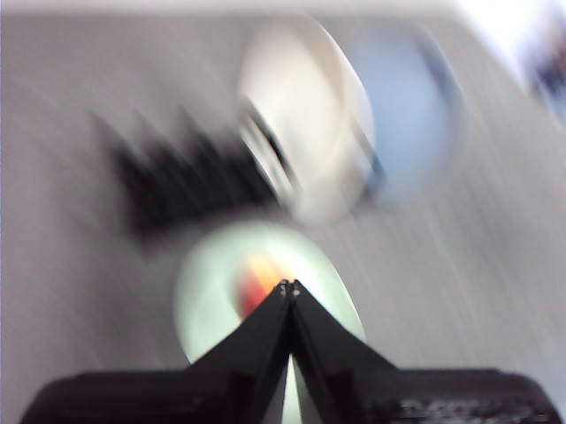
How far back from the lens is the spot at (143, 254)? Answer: ~0.477 metres
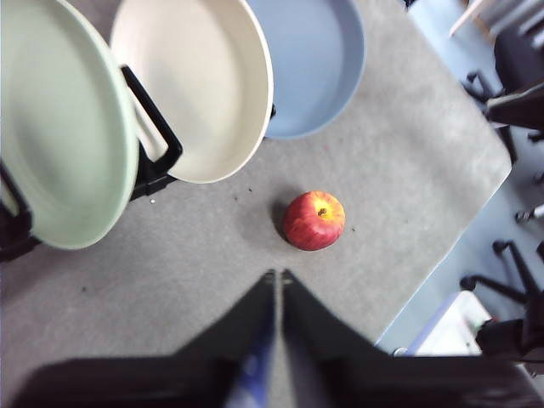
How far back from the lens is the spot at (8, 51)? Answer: ~0.303 metres
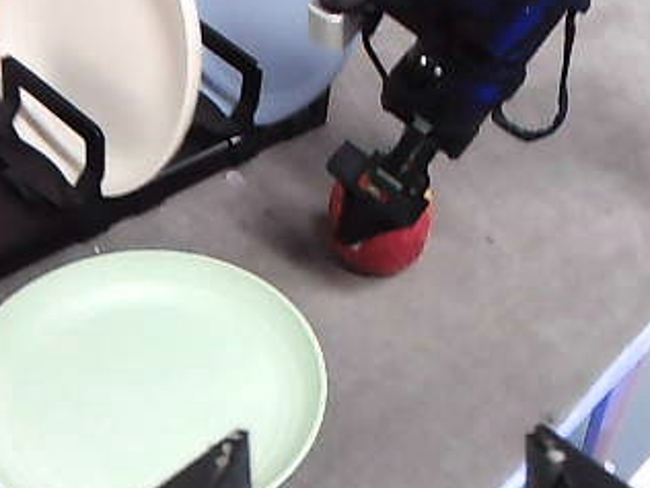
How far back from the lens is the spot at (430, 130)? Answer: ~0.550 metres
